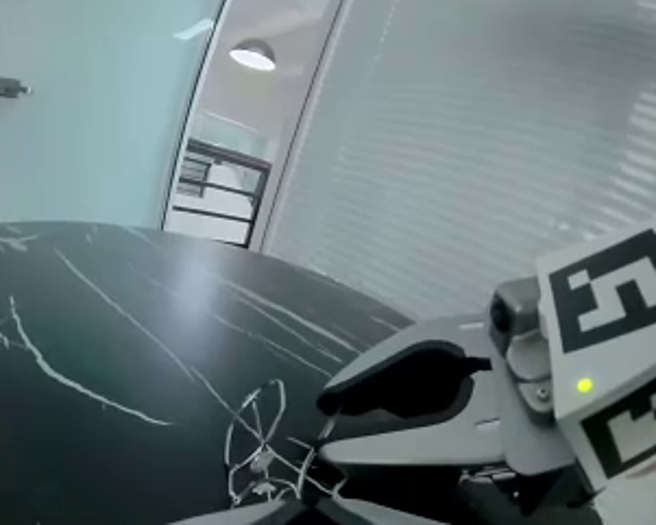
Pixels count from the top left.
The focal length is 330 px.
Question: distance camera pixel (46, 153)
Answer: Around 1131 millimeters

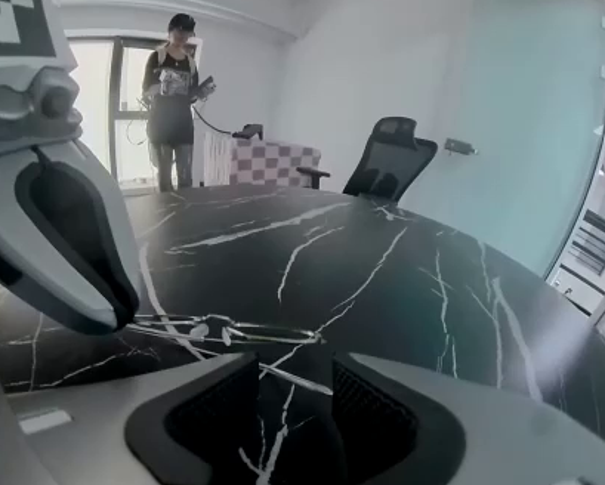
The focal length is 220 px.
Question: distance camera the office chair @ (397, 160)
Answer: Around 1264 millimeters

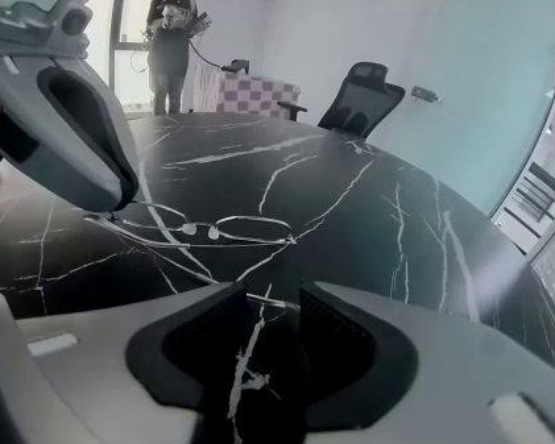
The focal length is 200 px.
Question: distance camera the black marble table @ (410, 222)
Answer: Around 239 millimeters

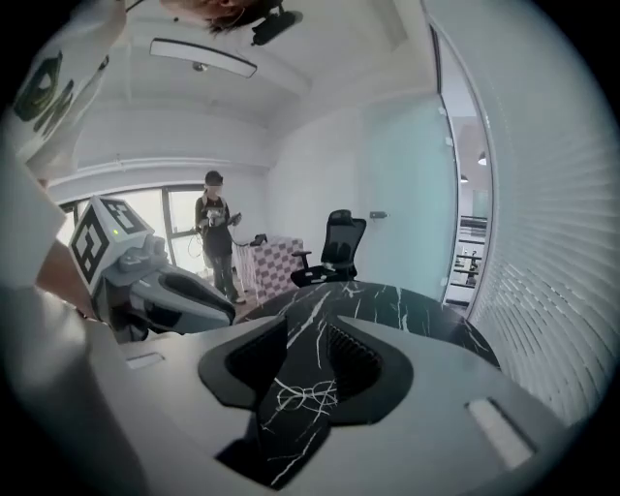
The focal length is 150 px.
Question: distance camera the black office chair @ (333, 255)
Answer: Around 1618 millimeters

